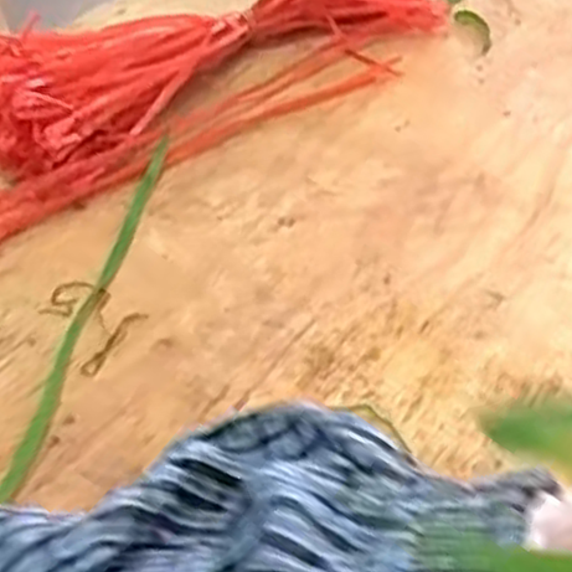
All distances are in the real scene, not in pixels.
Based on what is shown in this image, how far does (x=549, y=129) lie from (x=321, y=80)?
0.156 meters

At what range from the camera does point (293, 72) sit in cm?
62.6

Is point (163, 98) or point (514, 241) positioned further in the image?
point (163, 98)

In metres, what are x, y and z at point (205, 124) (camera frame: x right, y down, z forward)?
(-0.050, -0.102, 0.591)

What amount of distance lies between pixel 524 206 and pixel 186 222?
0.629ft

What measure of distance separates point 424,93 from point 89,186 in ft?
0.721

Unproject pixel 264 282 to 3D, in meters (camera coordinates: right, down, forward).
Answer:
(-0.011, -0.002, 0.491)

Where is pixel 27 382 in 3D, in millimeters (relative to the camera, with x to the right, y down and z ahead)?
(-126, 48, 461)

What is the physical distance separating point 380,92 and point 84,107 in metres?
0.187

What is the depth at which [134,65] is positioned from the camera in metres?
0.592

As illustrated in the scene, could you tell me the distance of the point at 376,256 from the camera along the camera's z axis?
0.497 m

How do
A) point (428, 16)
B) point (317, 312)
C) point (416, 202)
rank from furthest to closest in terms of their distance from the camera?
point (428, 16) > point (416, 202) > point (317, 312)

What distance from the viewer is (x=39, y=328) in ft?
1.600

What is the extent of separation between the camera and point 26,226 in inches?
21.75

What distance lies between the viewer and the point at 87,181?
55.9cm

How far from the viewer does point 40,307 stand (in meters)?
0.499

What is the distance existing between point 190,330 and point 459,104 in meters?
0.237

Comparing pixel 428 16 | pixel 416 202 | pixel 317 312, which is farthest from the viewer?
pixel 428 16

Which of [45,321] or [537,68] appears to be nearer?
[45,321]

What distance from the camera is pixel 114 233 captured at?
53.8cm

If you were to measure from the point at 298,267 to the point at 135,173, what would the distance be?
0.443 ft

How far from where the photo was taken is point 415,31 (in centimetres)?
65.1

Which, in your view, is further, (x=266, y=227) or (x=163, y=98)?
(x=163, y=98)
